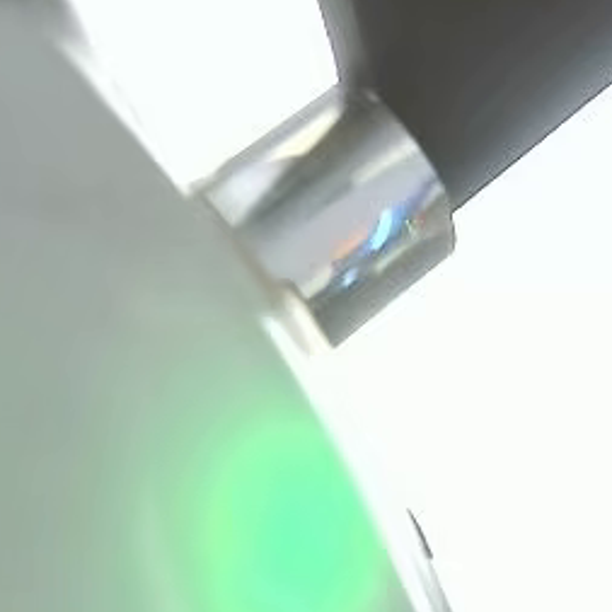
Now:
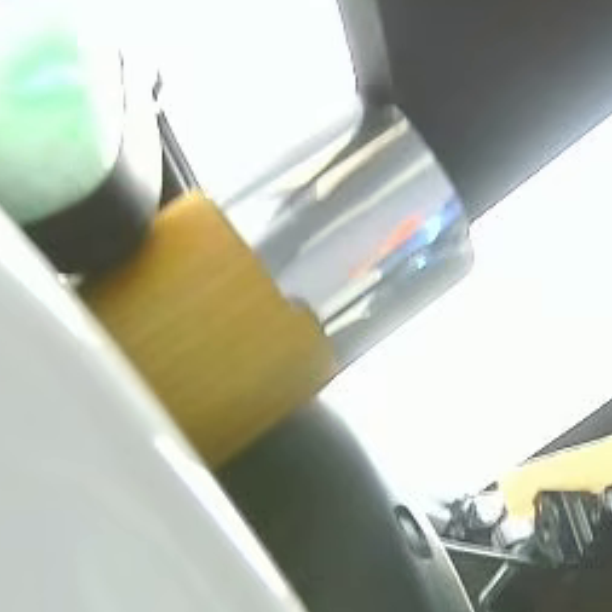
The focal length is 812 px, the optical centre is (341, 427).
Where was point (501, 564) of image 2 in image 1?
out of view
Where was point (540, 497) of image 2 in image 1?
out of view
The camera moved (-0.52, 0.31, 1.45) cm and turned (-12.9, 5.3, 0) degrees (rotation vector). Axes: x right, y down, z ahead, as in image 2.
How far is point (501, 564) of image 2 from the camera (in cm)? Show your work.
In image 1: out of view, so can't triangulate
Depth: about 38.1 cm
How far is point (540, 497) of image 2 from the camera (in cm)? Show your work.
In image 1: out of view, so can't triangulate
Depth: about 36.3 cm
